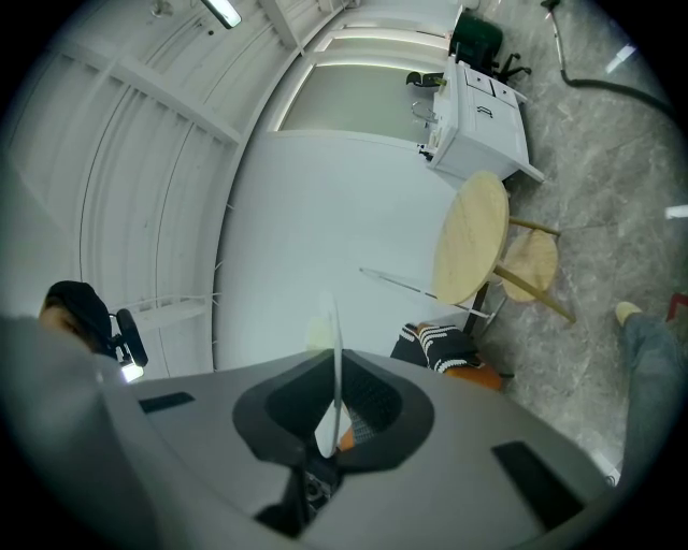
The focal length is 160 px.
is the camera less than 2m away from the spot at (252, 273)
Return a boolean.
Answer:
True
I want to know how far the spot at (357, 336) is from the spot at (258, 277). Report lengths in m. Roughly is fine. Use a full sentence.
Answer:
The Euclidean distance from the spot at (357, 336) to the spot at (258, 277) measures 1.1m.
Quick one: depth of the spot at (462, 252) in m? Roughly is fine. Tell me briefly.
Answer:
From the lens, the spot at (462, 252) is about 0.6m away.
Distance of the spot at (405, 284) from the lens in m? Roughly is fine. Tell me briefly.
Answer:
The spot at (405, 284) sits 1.2m from the camera.
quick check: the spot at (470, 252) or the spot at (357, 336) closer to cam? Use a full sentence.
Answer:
Looking at the spot at (470, 252) and the spot at (357, 336), what sits nearer the lens is the spot at (470, 252).
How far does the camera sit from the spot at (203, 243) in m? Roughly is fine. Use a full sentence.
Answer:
Seen from the camera, the spot at (203, 243) lies at a depth of 1.4m.
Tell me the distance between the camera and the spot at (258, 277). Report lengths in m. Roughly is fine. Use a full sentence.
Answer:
The z-distance from the camera to the spot at (258, 277) is 1.5m.
